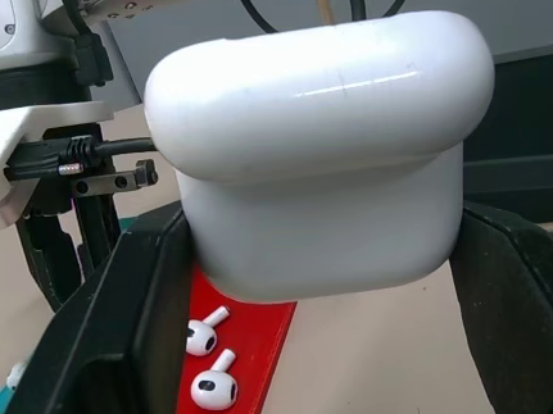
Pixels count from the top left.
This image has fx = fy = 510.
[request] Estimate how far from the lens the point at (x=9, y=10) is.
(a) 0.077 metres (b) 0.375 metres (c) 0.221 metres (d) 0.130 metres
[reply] c
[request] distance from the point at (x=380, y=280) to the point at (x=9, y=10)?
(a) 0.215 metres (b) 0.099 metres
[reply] a
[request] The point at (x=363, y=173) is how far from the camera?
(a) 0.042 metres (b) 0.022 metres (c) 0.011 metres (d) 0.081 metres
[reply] d
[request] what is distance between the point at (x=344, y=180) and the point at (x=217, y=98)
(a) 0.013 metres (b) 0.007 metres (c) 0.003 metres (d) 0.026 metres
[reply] d
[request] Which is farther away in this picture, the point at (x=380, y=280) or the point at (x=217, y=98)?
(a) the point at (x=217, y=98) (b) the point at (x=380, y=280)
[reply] b
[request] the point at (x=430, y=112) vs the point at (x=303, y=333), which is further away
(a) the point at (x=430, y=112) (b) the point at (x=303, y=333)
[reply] b
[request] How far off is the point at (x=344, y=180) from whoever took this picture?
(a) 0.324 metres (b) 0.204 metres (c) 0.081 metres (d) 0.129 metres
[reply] c
